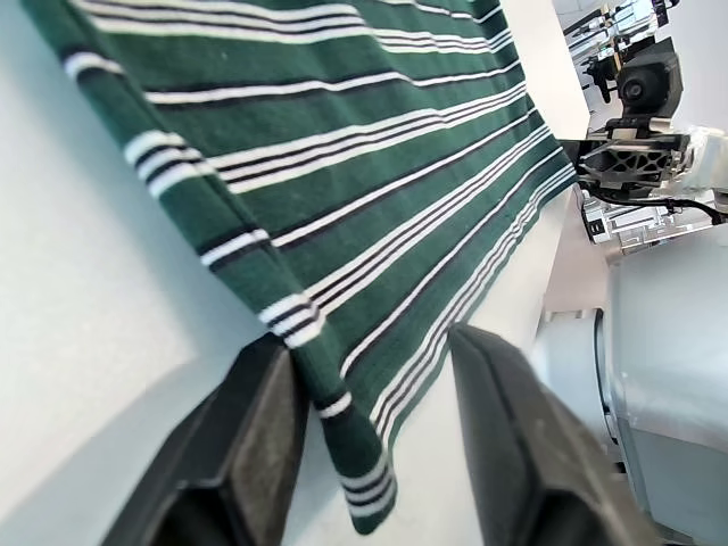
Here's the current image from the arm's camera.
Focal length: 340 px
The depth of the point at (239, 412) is 2.4 inches.
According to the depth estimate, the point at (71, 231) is 2.8 inches from the camera.
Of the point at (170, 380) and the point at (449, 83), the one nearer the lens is the point at (170, 380).
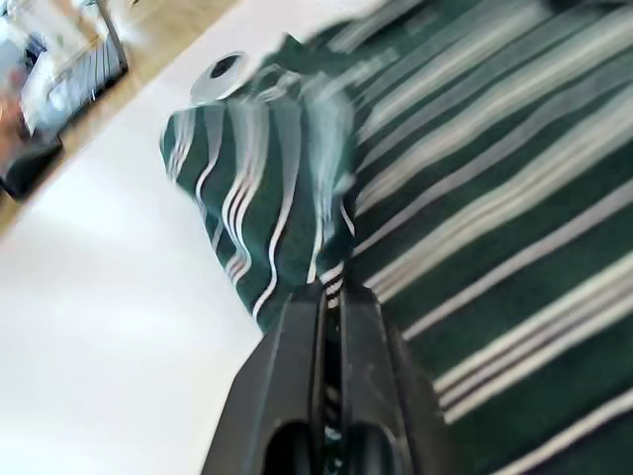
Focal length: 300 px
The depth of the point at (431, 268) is 3.4 inches.
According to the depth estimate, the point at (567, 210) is 3.9 inches from the camera.
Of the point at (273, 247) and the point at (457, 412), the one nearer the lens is the point at (457, 412).
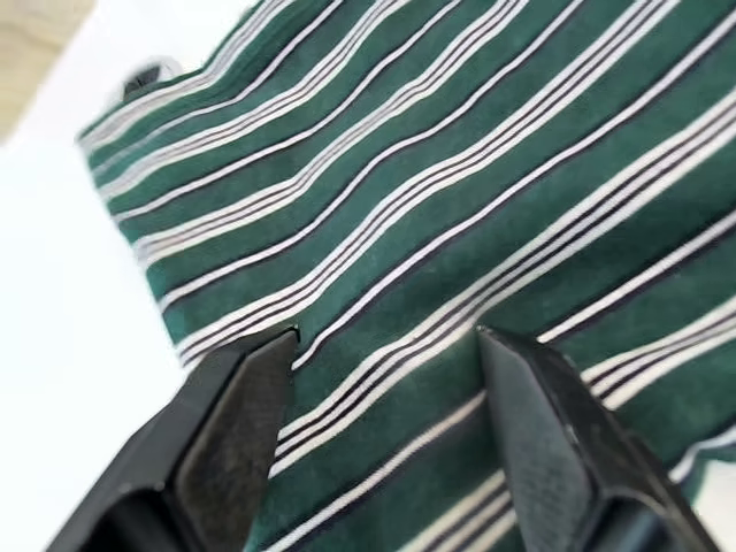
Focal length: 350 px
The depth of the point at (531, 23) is 4.3 inches.
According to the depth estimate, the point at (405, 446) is 3.6 inches from the camera.
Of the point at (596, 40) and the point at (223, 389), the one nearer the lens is the point at (223, 389).
